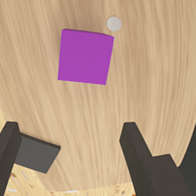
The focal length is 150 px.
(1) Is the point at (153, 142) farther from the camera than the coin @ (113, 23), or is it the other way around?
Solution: point at (153, 142)
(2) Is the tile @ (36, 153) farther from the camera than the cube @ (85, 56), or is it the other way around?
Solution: tile
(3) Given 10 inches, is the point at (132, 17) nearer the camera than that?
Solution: Yep.
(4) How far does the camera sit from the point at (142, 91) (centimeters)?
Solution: 26.7
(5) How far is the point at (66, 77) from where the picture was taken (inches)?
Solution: 6.9
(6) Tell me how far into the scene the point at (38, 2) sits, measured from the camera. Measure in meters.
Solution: 0.174
